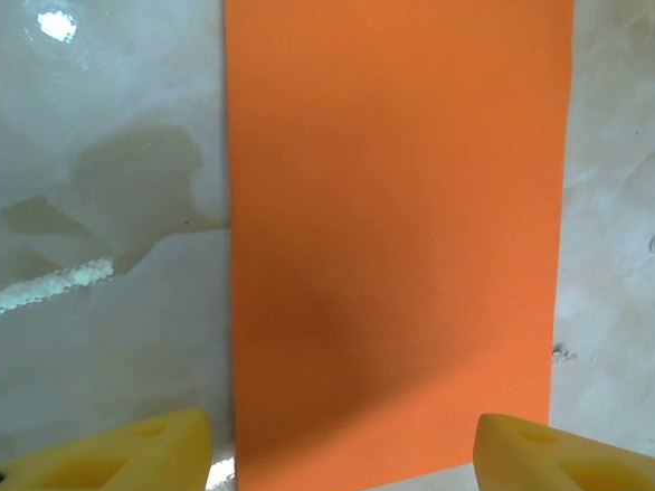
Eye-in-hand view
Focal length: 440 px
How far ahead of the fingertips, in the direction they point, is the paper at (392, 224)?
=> 0.037 meters
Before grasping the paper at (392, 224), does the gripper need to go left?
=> No
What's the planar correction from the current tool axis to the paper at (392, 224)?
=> Right by 0.012 meters; up by 0.034 meters
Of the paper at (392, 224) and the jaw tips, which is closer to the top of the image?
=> The paper at (392, 224)
